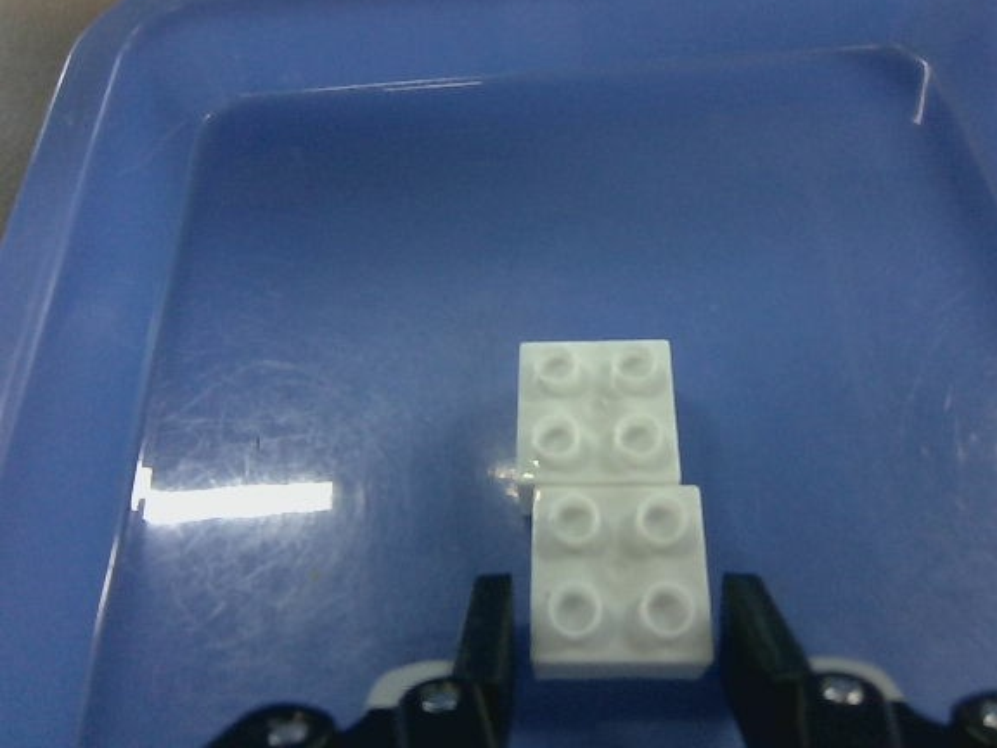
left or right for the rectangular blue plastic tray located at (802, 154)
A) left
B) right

B

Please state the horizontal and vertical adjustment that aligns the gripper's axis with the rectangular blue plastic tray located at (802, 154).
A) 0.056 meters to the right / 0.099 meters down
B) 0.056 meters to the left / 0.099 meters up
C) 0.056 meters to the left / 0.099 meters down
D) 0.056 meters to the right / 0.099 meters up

D

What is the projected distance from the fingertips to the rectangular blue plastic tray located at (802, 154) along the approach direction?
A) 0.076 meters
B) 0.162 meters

A

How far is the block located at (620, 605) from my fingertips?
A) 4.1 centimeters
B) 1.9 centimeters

B

